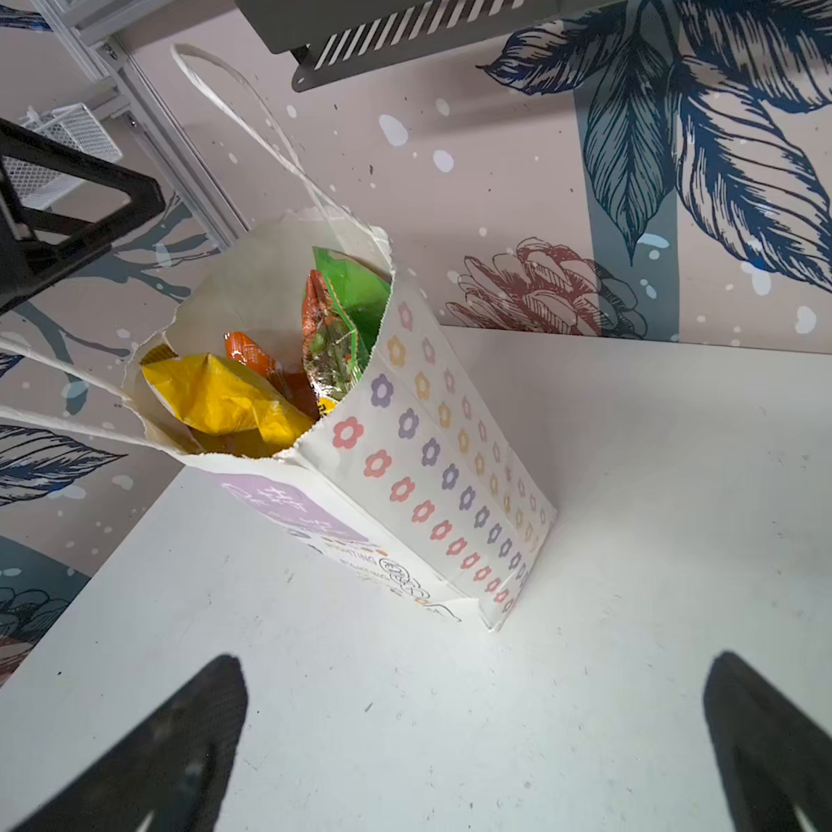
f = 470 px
To reach the yellow packet @ <222, 400> starting at the green packet @ <360, 292>, which would be the wrong way to move in the image, right or left? right
If you kept only the pixel columns with index above width / 2, would the yellow packet @ <222, 400> still be visible? no
